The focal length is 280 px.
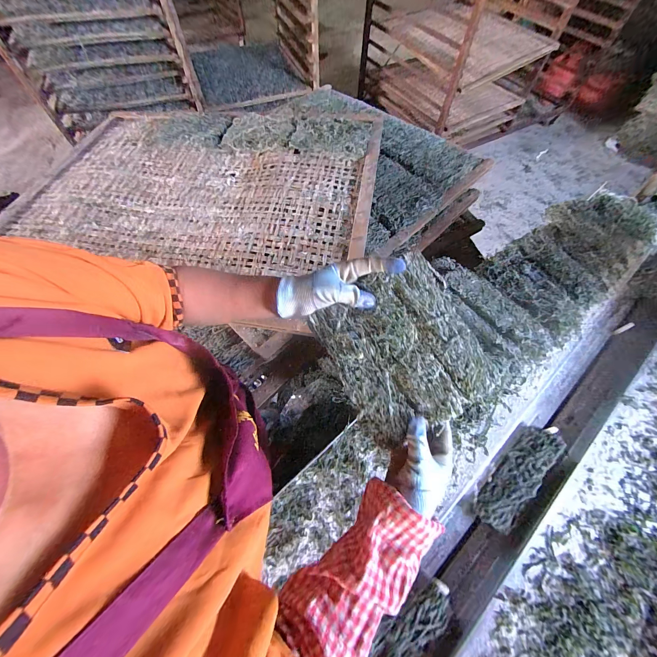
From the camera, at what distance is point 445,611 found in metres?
0.436

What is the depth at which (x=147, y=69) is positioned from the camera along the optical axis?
1825mm

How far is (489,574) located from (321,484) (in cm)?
30.6

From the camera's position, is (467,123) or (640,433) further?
(467,123)

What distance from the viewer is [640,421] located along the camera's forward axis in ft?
1.852

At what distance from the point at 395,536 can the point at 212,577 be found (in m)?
0.203

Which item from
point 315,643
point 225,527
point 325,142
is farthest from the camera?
point 325,142

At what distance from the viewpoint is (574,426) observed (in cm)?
58.5

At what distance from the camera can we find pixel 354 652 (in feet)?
0.906

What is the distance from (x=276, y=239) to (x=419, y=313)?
428mm

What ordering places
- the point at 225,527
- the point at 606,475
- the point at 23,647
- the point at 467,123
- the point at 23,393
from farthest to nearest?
the point at 467,123, the point at 606,475, the point at 225,527, the point at 23,393, the point at 23,647

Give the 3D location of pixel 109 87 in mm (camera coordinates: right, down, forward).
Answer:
(-1446, -1589, 1851)

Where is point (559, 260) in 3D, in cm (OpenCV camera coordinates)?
(56.7, -16.7, 68.8)

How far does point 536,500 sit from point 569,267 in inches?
21.14

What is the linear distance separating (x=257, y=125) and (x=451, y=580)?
4.012 feet

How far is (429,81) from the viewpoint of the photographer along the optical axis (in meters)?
2.116

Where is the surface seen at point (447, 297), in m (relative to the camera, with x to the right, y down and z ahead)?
(0.161, -0.042, 0.380)

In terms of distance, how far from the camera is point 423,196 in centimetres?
82.3

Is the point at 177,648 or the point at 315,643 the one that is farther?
the point at 315,643

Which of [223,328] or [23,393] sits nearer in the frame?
[23,393]

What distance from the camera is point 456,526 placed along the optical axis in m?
0.509

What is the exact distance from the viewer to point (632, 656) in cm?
41.4

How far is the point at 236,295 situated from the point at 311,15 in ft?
8.725
